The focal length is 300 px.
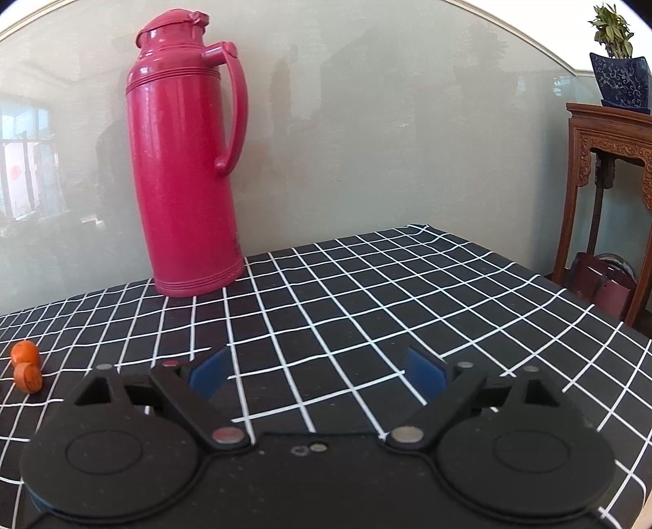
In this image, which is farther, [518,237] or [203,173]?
[518,237]

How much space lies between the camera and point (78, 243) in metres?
0.380

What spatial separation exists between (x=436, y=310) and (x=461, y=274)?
0.097 meters

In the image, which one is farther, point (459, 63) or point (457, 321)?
point (459, 63)

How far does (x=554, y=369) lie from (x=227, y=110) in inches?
19.17

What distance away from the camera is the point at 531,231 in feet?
2.468

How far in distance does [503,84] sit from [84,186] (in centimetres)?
92.1

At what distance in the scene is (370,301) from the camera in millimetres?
319

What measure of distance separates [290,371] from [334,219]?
0.346m

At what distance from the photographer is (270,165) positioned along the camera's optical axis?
45.4cm

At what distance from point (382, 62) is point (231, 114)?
0.974ft

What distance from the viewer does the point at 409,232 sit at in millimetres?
531

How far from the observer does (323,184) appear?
49.6 cm

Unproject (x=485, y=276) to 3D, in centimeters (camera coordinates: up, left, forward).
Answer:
(0.1, -21.1, 34.7)

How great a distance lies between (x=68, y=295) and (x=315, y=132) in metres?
0.514

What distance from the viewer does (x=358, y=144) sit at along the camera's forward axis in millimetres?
491

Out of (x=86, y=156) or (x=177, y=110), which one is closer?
(x=177, y=110)

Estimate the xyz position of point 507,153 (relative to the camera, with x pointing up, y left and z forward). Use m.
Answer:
(0.317, -0.480, 0.619)

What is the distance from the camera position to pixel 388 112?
487mm

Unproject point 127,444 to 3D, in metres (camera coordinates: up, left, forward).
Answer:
(-0.035, 0.040, 0.046)

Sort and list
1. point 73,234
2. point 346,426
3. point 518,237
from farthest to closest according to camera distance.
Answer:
point 518,237 → point 73,234 → point 346,426

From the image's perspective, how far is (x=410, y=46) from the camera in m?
0.446

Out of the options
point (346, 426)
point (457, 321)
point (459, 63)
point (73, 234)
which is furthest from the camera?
point (459, 63)
